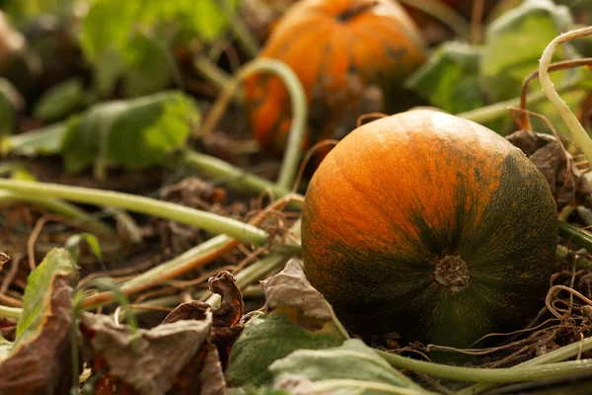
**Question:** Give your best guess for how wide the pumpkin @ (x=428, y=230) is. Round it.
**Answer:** roughly 20 centimetres

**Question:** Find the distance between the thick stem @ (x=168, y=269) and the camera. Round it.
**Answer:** roughly 103 centimetres

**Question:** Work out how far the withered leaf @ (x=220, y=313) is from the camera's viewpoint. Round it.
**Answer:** roughly 83 centimetres

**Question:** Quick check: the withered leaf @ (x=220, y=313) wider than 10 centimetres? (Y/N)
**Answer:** N

